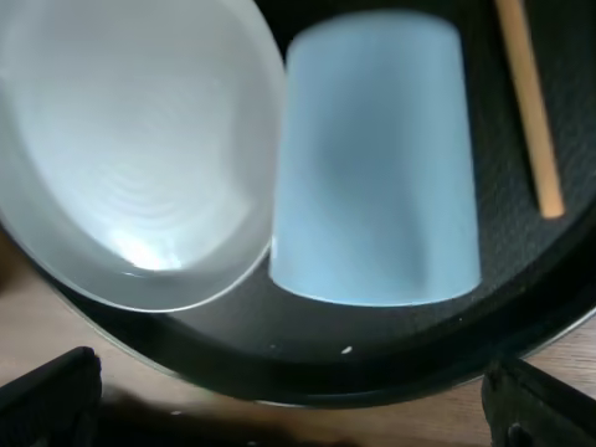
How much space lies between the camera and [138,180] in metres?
0.217

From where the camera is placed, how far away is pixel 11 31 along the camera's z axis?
0.203m

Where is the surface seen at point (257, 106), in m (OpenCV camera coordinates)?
(-0.019, -0.055, 0.187)

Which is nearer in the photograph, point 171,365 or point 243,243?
point 243,243

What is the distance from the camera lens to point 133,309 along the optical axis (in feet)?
0.749

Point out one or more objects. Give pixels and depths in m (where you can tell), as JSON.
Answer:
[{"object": "round tray", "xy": [394, 348], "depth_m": 0.209}, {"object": "plate", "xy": [108, 137], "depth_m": 0.214}, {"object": "blue cup", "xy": [374, 162]}]

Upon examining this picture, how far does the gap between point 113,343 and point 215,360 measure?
7.3cm

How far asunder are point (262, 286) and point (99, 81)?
0.137 metres

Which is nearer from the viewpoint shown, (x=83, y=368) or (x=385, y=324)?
(x=83, y=368)

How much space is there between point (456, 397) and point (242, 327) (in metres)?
0.120

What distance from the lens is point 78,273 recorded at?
0.236 meters

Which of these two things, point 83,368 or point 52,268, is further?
point 52,268

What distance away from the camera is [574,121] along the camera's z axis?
15.7 cm

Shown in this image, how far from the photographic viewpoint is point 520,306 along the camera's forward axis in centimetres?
18.2

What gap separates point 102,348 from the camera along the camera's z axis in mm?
271

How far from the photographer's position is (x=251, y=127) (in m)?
0.191

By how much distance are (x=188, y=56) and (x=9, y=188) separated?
0.446 ft

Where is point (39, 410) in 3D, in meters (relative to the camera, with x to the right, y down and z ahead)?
(-0.047, 0.034, 0.072)
